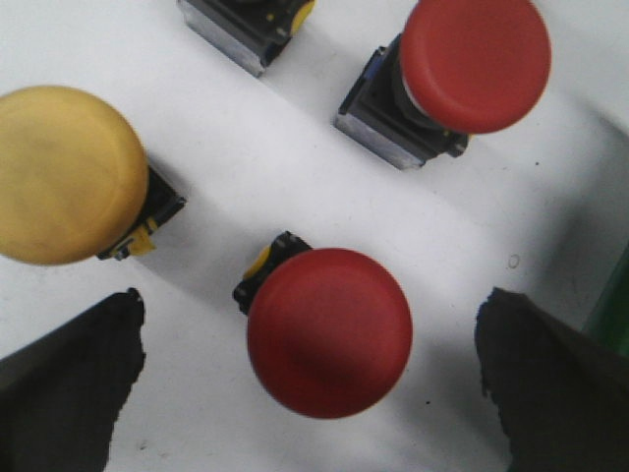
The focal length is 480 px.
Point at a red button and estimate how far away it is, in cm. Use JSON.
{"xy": [330, 329], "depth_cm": 10.8}
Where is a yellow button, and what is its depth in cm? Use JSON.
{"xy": [73, 159], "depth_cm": 10.1}
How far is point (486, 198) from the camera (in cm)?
19.5
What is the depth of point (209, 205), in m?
0.178
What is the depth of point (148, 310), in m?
0.173
